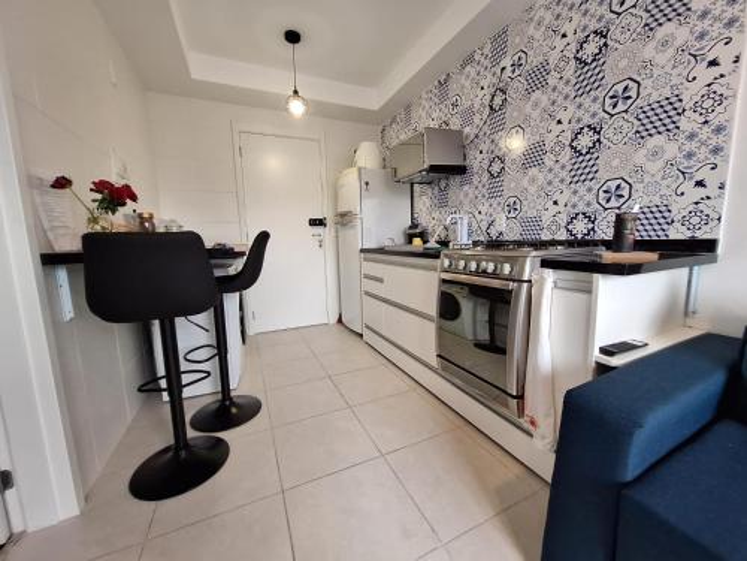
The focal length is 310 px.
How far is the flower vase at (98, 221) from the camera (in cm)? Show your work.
Edges: (86, 221), (113, 221)
Actual size ≈ 12.6 cm
Size in the image = 113 - 86 = 27 px
Distance from the camera = focal length × actual size / size in the image = 310 × 12.6 / 27 = 144.7 cm
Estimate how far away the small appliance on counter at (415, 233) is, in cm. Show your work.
Edges: (412, 220), (412, 243)
Actual size ≈ 22.3 cm
Size in the image = 243 - 220 = 23 px
Distance from the camera = focal length × actual size / size in the image = 310 × 22.3 / 23 = 300.6 cm
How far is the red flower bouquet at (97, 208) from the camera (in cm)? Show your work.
Edges: (49, 187), (137, 195)
Actual size ≈ 40.0 cm
Size in the image = √((137 - 49)² + (195 - 187)²) = 88 px
Distance from the camera = focal length × actual size / size in the image = 310 × 40.0 / 88 = 140.9 cm
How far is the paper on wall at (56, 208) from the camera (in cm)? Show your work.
Edges: (42, 175), (71, 250)
Actual size ≈ 31.9 cm
Size in the image = √((71 - 42)² + (250 - 175)²) = 80 px
Distance from the camera = focal length × actual size / size in the image = 310 × 31.9 / 80 = 123.6 cm
